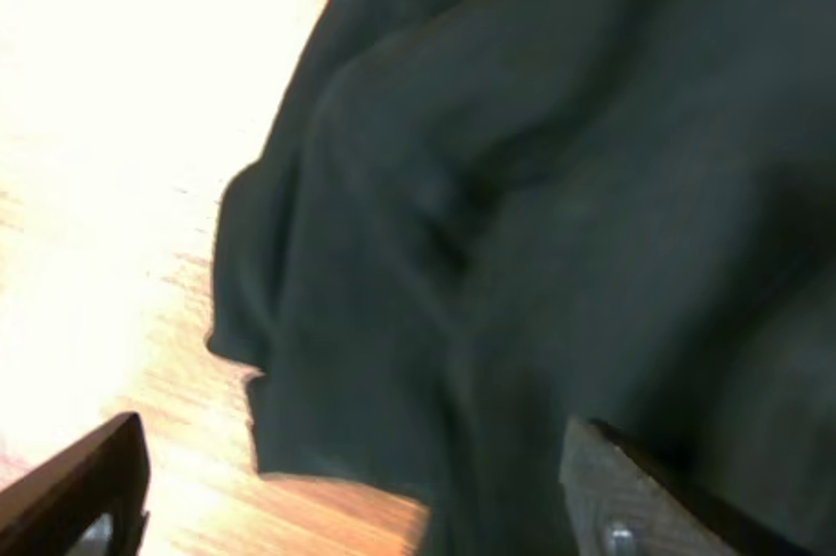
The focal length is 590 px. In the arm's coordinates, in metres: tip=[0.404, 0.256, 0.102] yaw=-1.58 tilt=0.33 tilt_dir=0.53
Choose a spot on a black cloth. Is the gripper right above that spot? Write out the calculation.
Black cloth: pixel (590, 210)
Spot straight below the gripper: (426, 281)
Gap right in the image ≈ 0.052 m
Gap up in the image ≈ 0.025 m
Image right, in the arm's axes = (cos(yaw), sin(yaw)) = (cos(-1.58), sin(-1.58)) = (-0.009, -1.000)
Image up, in the arm's axes = (-sin(yaw), cos(yaw)) = (1.000, -0.009)
Move = gap right × image right + gap up × image up = 0.052 × (-0.009, -1.000) + 0.025 × (1.000, -0.009) = (0.025, -0.052) m
Goal = tip + move = (0.404, 0.256) + (0.025, -0.052) = (0.429, 0.204) m
Length of the move = √(0.025² + (-0.052)²) = 0.058 m
Lined up (within 0.02 m)? 0.058 ≥ 0.02, so no
